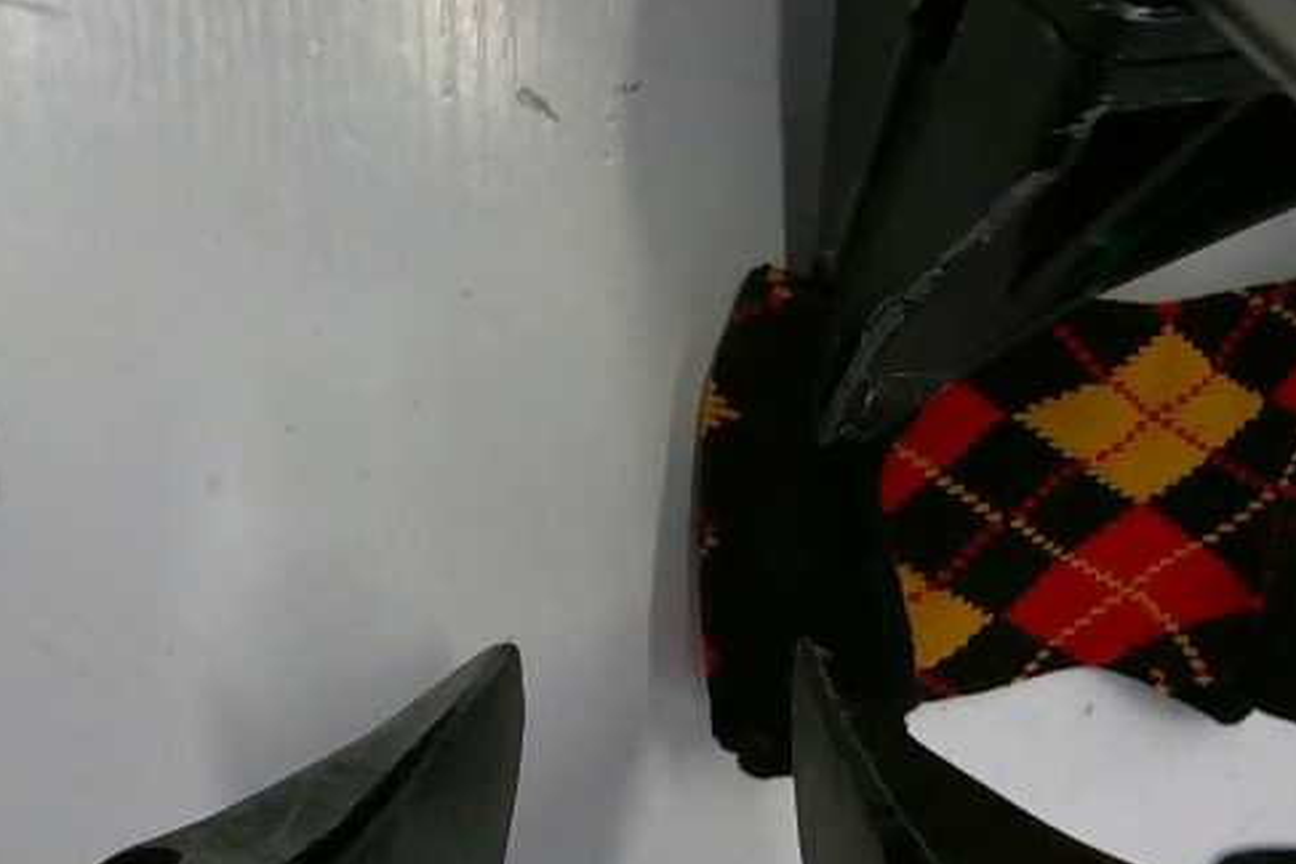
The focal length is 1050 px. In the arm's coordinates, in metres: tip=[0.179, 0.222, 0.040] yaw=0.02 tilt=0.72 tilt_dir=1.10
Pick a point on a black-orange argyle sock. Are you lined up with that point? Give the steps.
Black-orange argyle sock: pixel (1169, 494)
Going straight down, the gripper lands at: (586, 608)
Gap right in the image ≈ 0.125 m
Gap up in the image ≈ 0.010 m
Image right, in the arm's axes = (cos(yaw), sin(yaw)) = (cos(0.02), sin(0.02)) = (1.000, 0.020)
Image up, in the arm's axes = (-sin(yaw), cos(yaw)) = (-0.020, 1.000)
Move = gap right × image right + gap up × image up = 0.125 × (1.000, 0.020) + 0.010 × (-0.020, 1.000) = (0.125, 0.013) m
Target = tip + move = (0.179, 0.222) + (0.125, 0.013) = (0.304, 0.235) m
Length of the move = √(0.125² + 0.013²) = 0.126 m
Lined up (within 0.02 m)? 0.126 ≥ 0.02, so no
